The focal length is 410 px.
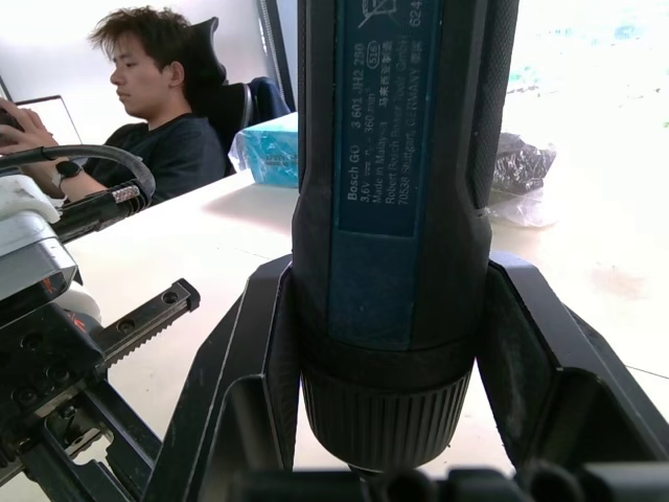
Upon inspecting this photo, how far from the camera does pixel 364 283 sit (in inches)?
2.73

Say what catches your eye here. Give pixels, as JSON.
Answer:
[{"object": "dark shirt", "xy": [186, 153]}]

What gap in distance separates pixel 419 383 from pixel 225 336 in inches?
1.42

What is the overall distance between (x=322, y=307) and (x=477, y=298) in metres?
0.028

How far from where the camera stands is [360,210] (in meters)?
0.066

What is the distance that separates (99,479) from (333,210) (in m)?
0.118

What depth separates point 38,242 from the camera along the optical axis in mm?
99

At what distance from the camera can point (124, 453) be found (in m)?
0.128

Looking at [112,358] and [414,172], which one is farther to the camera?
[112,358]

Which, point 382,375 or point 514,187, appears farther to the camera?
point 514,187

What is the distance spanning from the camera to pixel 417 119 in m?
0.061

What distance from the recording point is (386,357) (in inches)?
2.87

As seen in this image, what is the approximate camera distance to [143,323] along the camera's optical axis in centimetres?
15.8

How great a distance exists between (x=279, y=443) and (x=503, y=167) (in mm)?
381

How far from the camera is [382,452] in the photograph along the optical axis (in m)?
0.084

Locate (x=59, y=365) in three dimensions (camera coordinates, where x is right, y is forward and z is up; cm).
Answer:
(-8.9, 13.2, -3.8)

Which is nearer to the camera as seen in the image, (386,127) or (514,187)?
(386,127)

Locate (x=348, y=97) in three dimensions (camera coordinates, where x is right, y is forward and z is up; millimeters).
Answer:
(2, 62, 23)
